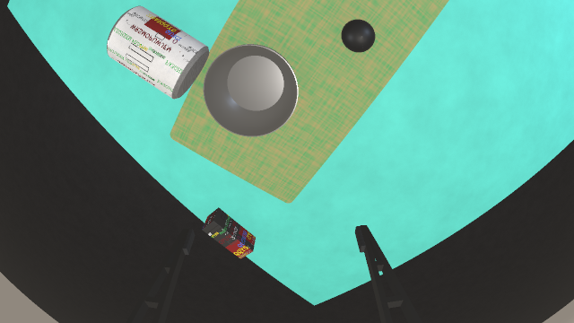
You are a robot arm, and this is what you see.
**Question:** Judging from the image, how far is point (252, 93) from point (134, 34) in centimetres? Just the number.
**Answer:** 16.4

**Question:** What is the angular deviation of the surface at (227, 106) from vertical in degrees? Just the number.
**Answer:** 32

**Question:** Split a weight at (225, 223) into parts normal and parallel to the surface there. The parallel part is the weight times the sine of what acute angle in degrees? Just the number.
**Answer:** 89

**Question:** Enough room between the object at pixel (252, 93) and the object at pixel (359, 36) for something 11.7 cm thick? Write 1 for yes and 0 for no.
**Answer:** 0

